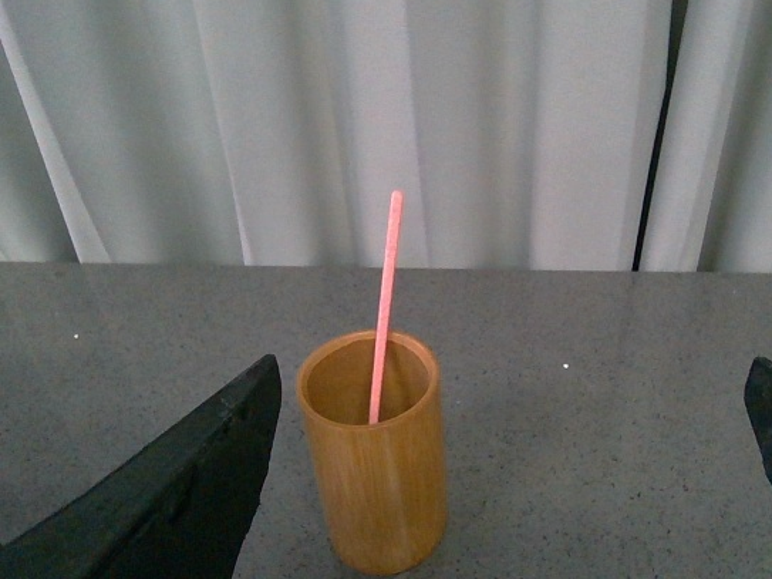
The holder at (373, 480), left or right of the fingertips, and how much?
[a] left 5.2cm [b] right 5.2cm
a
Compared with the jaws, is the chopstick on the left or the right?
[a] left [b] right
a
Gripper vs the holder in the camera picture: move up or move down to point straight at it?
[a] down [b] up
a
